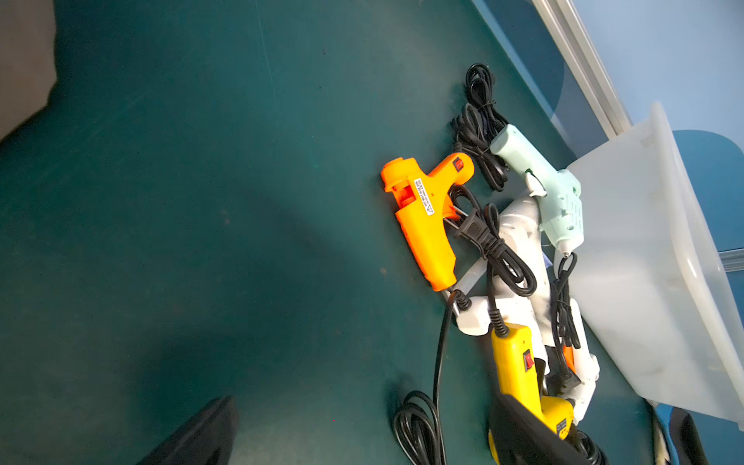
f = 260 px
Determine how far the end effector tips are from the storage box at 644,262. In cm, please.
33.0 centimetres
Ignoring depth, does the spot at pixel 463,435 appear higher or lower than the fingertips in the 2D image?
lower
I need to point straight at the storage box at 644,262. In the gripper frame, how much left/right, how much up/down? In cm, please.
right 28.2 centimetres and down 4.5 centimetres
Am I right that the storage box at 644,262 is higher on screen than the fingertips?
yes
